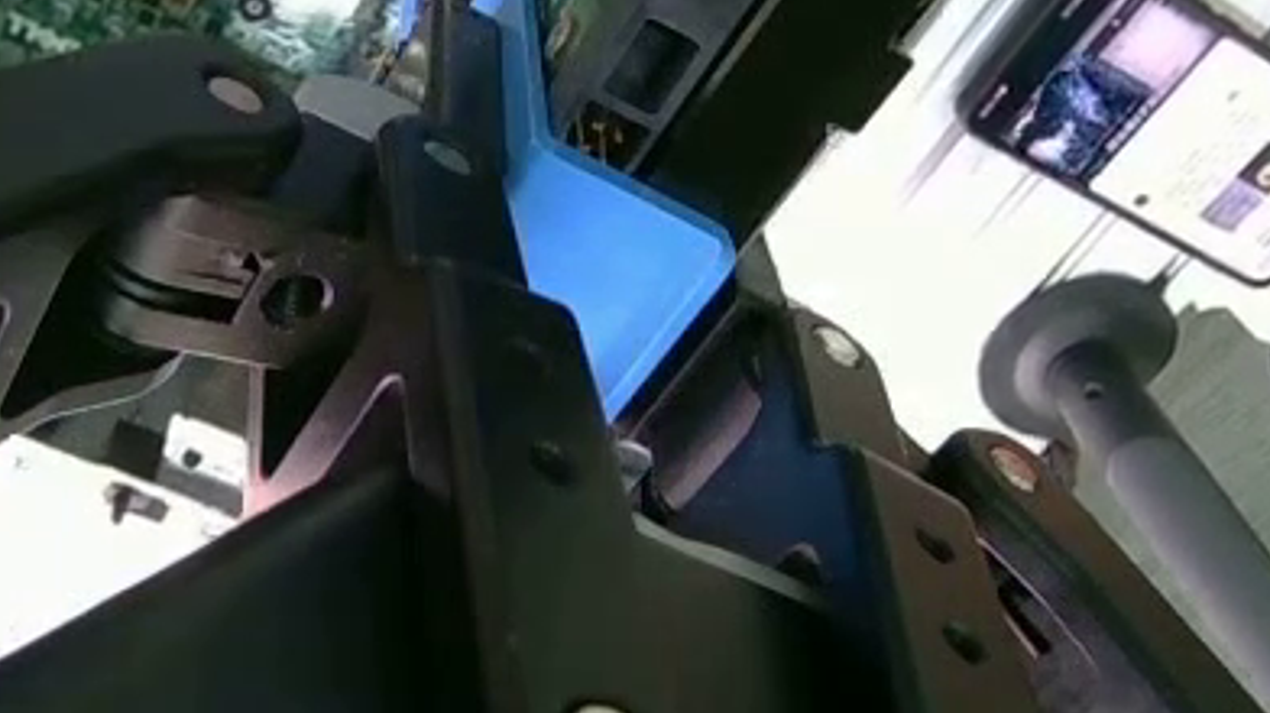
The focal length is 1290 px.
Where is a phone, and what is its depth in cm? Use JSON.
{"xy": [1129, 95], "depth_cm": 46.6}
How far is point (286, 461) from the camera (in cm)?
10.7
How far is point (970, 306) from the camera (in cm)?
53.0
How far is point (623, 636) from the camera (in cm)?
7.1
